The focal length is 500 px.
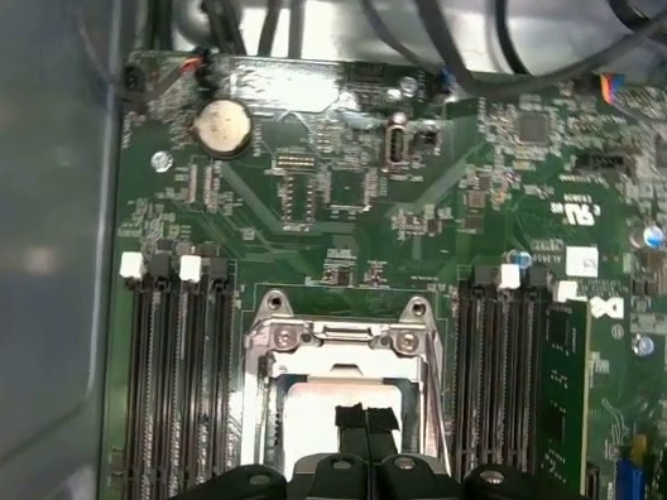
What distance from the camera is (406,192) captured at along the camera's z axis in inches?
7.83

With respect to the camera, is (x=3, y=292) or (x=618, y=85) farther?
(x=618, y=85)

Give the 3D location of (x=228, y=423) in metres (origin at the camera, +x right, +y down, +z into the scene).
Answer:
(-0.040, 0.066, 0.193)

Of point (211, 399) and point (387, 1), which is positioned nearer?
point (211, 399)

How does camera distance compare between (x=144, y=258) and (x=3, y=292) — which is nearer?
(x=3, y=292)

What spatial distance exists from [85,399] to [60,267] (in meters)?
0.054

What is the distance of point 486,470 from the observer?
0.112 meters

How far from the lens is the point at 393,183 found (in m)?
0.199

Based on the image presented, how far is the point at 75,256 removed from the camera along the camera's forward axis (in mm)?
169

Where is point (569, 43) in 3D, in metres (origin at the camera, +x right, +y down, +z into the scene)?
(0.105, -0.092, 0.217)

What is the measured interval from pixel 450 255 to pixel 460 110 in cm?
5.9

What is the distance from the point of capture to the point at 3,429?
5.24 inches

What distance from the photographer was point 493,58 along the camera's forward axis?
214 millimetres

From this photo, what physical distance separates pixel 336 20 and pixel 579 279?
0.149m

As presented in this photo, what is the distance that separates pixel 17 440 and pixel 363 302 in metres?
0.120

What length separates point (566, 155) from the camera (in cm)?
20.2

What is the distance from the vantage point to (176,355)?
191mm

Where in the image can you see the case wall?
(20, 243)

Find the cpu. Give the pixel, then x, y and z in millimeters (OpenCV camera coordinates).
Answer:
[310,424], at (-9, 65, 186)
